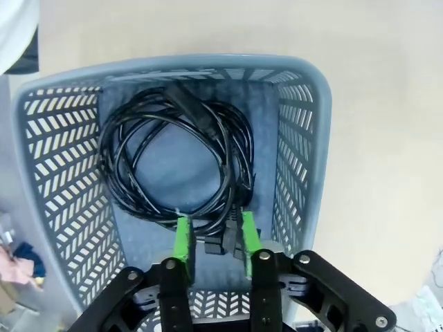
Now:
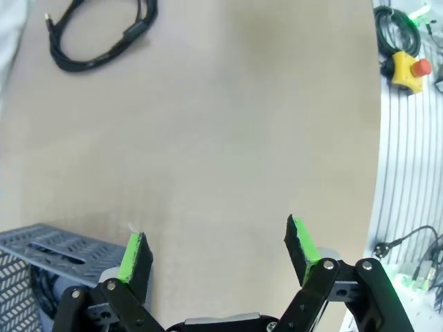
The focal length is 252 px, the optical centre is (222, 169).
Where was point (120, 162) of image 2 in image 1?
out of view
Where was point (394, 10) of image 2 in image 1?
out of view
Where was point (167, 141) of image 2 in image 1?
out of view
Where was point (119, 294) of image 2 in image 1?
on the gripper
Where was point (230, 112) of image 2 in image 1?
out of view
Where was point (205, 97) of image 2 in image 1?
out of view
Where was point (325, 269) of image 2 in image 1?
on the gripper
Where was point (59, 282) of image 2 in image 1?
[145, 160]
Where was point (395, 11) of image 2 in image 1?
out of view
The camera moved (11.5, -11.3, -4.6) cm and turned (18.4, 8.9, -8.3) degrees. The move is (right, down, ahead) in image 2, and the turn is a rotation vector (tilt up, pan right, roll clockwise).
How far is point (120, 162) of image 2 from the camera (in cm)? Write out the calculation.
In image 1: out of view, so can't triangulate
Depth: about 30.3 cm
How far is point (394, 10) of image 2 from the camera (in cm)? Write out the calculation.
In image 1: out of view, so can't triangulate
Depth: about 42.4 cm
